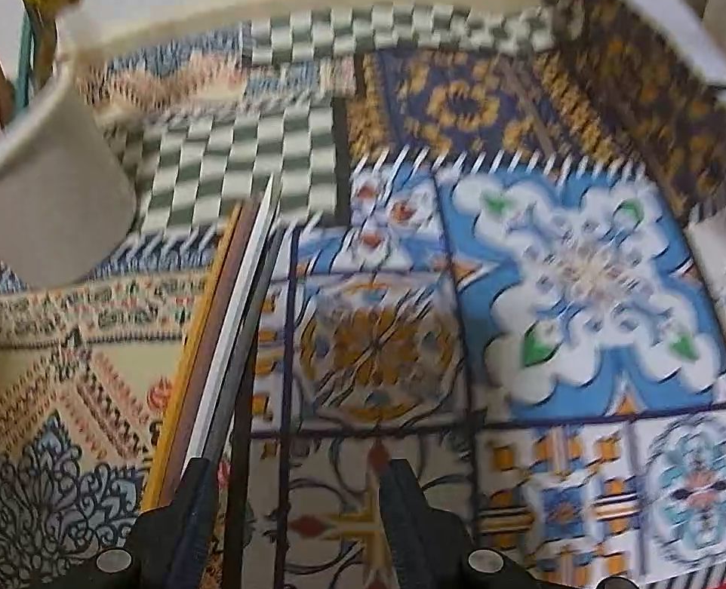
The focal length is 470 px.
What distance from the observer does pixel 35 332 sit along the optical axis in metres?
0.19

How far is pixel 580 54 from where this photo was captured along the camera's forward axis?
0.27 metres

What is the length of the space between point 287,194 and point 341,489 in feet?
0.46

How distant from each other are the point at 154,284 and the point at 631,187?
25.0cm

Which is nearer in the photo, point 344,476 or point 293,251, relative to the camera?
point 344,476

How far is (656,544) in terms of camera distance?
12.9cm

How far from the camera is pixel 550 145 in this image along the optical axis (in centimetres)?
23.6

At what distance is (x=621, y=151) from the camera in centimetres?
23.6

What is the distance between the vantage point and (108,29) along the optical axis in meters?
0.29

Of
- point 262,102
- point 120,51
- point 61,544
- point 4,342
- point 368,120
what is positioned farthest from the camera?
point 120,51

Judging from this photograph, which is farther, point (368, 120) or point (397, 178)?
point (368, 120)

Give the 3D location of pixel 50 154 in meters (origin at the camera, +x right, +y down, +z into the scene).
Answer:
(-0.125, -0.063, 0.155)

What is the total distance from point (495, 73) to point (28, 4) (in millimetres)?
267

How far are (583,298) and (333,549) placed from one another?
0.462ft

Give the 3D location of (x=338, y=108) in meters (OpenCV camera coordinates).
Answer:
(-0.011, -0.108, 0.256)

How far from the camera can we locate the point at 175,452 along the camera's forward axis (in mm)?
150

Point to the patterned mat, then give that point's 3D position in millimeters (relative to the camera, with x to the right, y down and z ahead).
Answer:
[572,283], at (91, -7, 188)

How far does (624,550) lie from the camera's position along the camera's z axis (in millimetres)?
130
